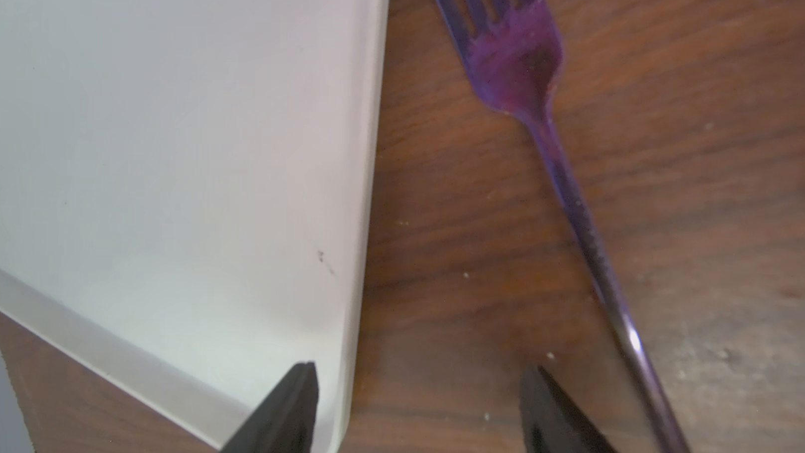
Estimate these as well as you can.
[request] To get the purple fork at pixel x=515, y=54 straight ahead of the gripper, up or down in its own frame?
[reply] up
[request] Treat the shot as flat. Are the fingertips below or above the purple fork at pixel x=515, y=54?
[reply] below
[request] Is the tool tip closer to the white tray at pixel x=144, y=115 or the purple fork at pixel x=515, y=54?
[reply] the purple fork
